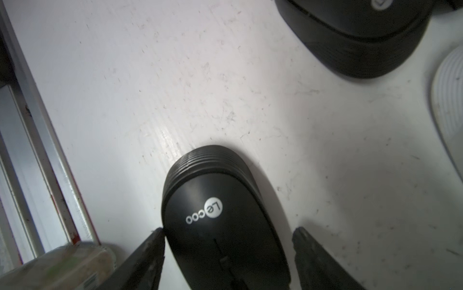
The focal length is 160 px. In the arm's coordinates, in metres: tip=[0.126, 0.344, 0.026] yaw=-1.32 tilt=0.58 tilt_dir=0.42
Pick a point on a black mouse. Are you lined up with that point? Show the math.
Black mouse: pixel (225, 225)
Where the gripper would land: (230, 236)
Offset right in the image ≈ -0.002 m
Offset up in the image ≈ 0.010 m
Image right, in the arm's axes = (cos(yaw), sin(yaw)) = (cos(-1.32), sin(-1.32)) = (0.248, -0.969)
Image up, in the arm's axes = (-sin(yaw), cos(yaw)) = (0.969, 0.248)
Move = offset right · image right + offset up · image up = -0.002 · (0.248, -0.969) + 0.010 · (0.969, 0.248) = (0.009, 0.004) m
New position = tip + move = (0.126, 0.344) + (0.009, 0.004) = (0.135, 0.348) m
Distance to move = √(0.009² + 0.004²) = 0.010 m
Lined up (within 0.02 m)? 0.010 < 0.02, so yes
